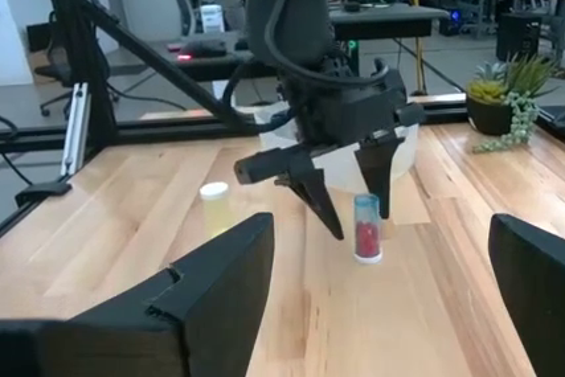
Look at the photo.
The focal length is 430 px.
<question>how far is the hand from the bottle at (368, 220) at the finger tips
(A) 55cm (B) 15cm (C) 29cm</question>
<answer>(C)</answer>
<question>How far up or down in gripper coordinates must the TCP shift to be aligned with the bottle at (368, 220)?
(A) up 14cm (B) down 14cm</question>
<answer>(B)</answer>
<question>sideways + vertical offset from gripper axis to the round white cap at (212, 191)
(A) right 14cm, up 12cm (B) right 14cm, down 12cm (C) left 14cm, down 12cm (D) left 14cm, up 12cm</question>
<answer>(C)</answer>
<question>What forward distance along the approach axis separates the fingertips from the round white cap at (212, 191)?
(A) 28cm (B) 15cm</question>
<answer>(A)</answer>
